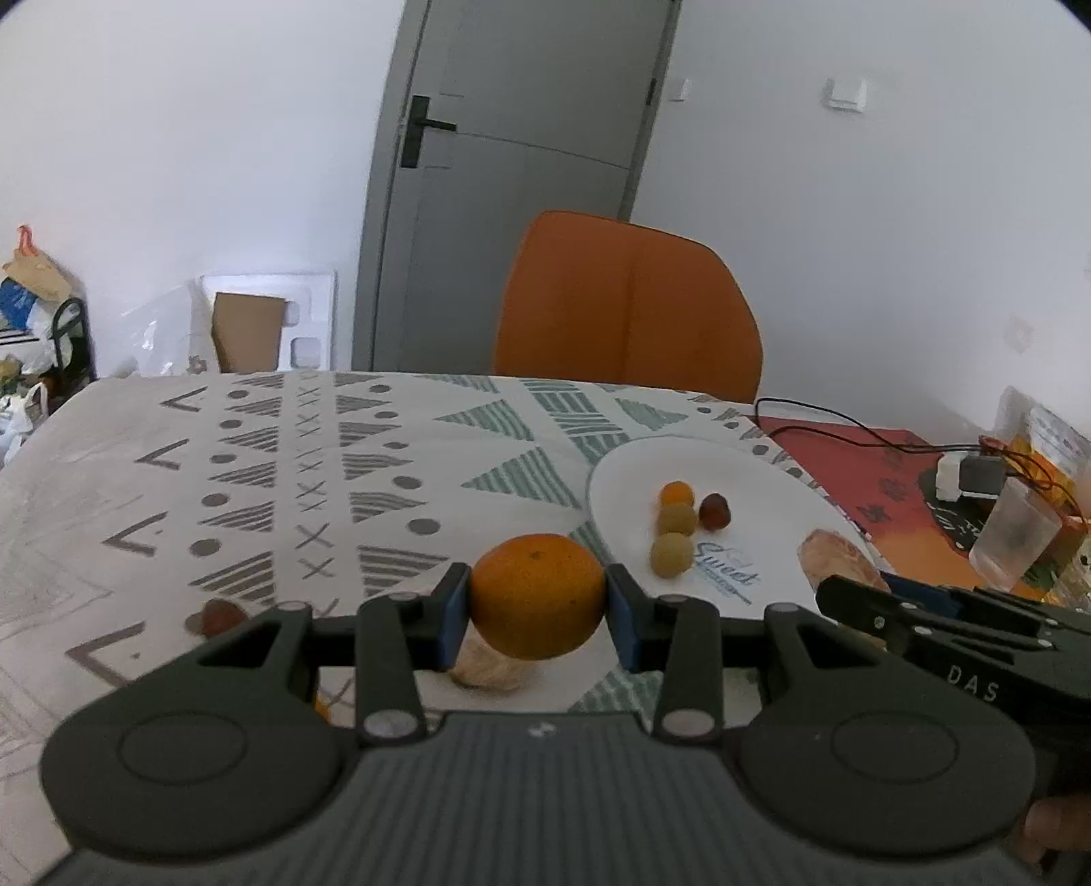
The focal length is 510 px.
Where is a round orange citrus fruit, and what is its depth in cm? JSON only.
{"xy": [536, 589], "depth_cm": 12.7}
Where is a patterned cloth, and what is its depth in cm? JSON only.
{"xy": [331, 490], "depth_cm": 29.5}
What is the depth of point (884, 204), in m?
0.750
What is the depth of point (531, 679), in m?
0.221
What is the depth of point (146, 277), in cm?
119.4
